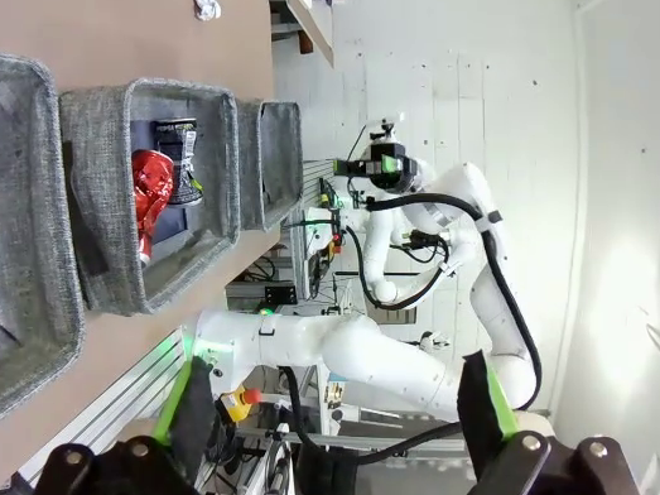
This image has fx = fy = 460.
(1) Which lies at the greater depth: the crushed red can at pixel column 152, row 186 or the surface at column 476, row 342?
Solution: That would be the surface at column 476, row 342.
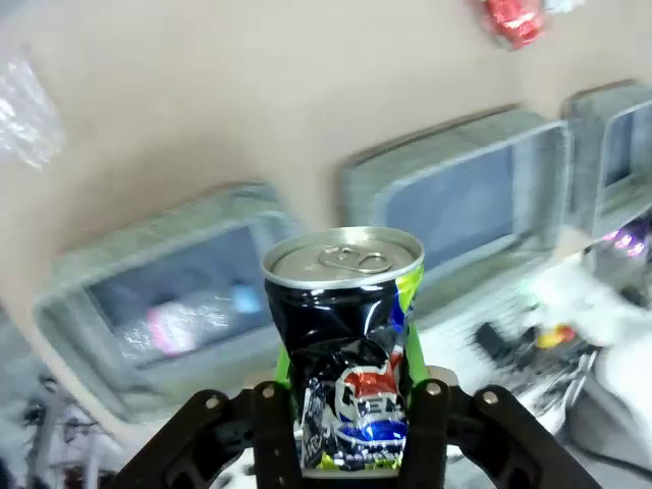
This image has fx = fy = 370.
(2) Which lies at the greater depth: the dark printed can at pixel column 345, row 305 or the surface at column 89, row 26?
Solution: That would be the surface at column 89, row 26.
